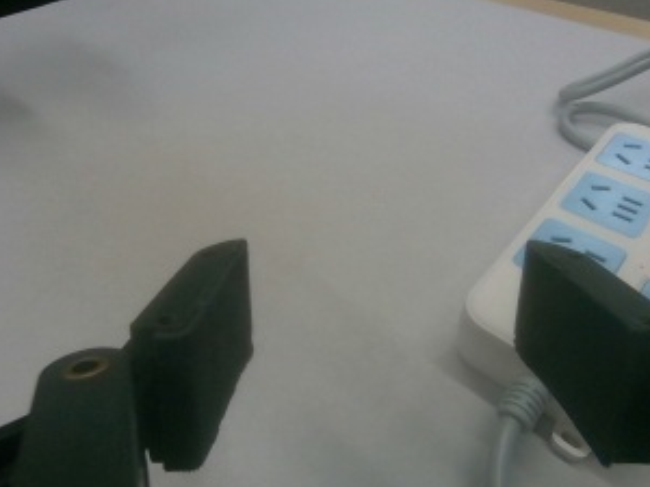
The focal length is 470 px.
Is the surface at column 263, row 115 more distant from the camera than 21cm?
Yep.
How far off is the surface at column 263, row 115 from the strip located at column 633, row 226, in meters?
Just about 0.23m.
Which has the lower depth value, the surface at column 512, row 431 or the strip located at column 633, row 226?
I'd say the surface at column 512, row 431.
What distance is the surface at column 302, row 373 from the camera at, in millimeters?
Looks like 187mm.
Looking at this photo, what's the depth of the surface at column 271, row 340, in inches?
It's about 8in away.
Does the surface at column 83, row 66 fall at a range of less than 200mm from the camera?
Nope.
